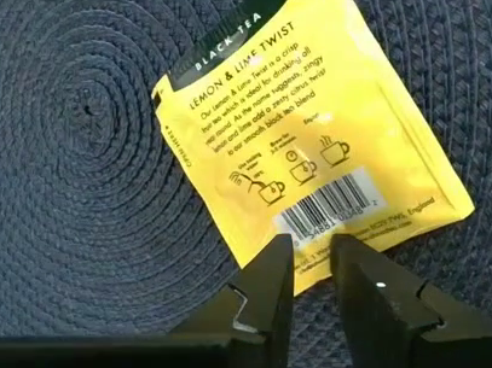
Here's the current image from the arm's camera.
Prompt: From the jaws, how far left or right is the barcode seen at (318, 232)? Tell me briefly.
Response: Approximately 0.2 centimeters to the left.

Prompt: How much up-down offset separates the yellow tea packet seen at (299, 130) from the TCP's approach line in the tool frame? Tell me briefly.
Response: Should be 3.5 centimeters up.

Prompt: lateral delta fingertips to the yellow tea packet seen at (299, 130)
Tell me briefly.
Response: That's 0.7 centimeters to the left.

